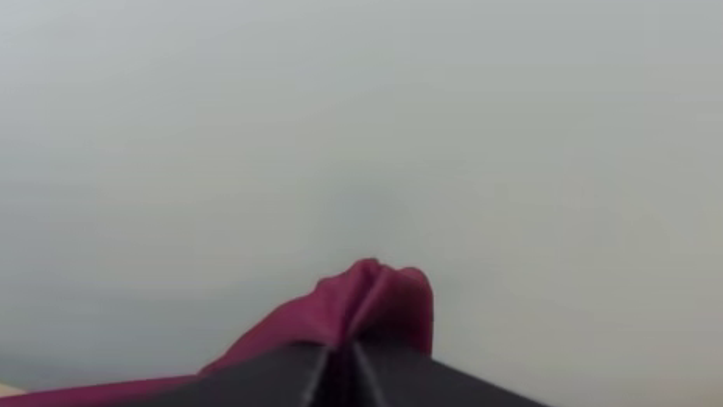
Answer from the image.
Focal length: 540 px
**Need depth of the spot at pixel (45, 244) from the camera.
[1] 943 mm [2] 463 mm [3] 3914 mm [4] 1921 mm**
2

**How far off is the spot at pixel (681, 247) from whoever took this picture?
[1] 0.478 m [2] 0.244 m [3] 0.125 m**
1

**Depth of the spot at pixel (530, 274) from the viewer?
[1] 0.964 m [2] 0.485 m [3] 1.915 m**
2

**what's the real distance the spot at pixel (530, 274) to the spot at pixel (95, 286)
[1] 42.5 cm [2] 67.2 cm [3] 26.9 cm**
1

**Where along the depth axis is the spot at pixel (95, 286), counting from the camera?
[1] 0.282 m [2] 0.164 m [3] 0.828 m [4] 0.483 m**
4

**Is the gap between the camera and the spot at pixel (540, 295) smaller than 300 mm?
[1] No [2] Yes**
1

